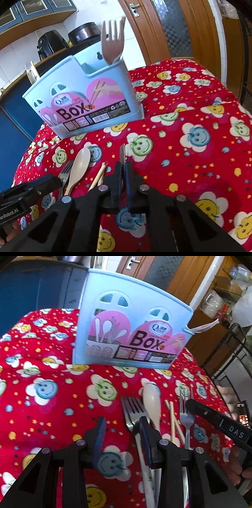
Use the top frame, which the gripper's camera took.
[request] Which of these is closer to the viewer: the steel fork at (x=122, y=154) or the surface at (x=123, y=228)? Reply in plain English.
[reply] Should be the surface at (x=123, y=228).
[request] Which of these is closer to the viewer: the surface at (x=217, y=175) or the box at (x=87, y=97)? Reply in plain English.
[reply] Should be the surface at (x=217, y=175).
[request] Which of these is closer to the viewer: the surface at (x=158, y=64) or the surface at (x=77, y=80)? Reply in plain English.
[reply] Should be the surface at (x=77, y=80).
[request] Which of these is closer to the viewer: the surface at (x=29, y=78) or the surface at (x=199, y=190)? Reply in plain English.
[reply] Should be the surface at (x=199, y=190).
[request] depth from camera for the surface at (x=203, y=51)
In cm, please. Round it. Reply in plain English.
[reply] It's 83 cm away.
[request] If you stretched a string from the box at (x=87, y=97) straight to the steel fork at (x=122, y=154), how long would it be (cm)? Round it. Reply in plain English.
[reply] Roughly 9 cm in a straight line.
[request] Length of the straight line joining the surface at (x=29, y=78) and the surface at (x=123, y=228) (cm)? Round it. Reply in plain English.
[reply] 31 cm
